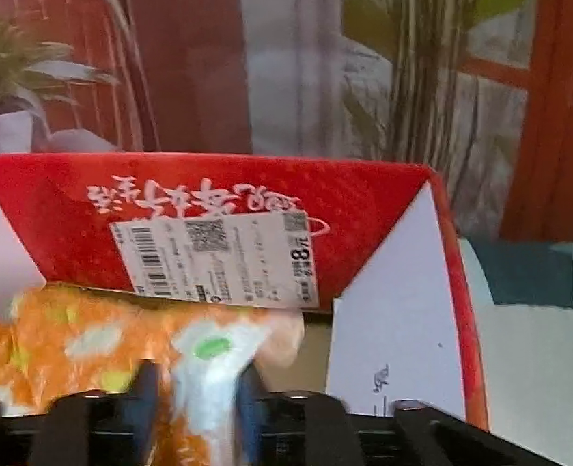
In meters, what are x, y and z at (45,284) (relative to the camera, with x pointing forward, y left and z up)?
(0.374, 0.191, -0.041)

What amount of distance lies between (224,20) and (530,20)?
30.5 centimetres

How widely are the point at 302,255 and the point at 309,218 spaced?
0.029m

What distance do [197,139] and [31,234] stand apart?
0.251m

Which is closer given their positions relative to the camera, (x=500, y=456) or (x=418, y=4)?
(x=500, y=456)

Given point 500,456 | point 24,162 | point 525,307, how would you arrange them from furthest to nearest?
point 525,307 → point 24,162 → point 500,456

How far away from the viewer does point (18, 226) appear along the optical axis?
34.4 centimetres

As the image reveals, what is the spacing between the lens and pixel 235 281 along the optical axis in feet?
1.146

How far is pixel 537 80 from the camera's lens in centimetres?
46.3

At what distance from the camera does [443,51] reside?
463mm

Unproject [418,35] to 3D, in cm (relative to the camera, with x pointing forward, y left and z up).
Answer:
(45.8, -13.3, 18.9)

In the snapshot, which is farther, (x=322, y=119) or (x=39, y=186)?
(x=322, y=119)

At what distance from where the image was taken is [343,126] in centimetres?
52.8

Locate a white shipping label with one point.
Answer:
(221, 261)

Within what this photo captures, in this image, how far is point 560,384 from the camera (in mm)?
322

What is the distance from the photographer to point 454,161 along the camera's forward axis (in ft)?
1.746

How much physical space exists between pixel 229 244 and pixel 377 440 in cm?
25.3

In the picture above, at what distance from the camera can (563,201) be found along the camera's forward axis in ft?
1.759
